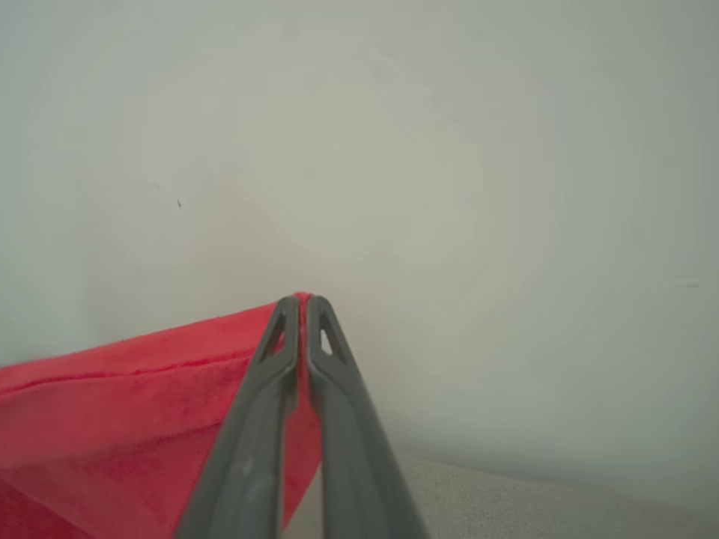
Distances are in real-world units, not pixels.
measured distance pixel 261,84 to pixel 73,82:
26 cm
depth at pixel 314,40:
33 cm
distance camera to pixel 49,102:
43 cm
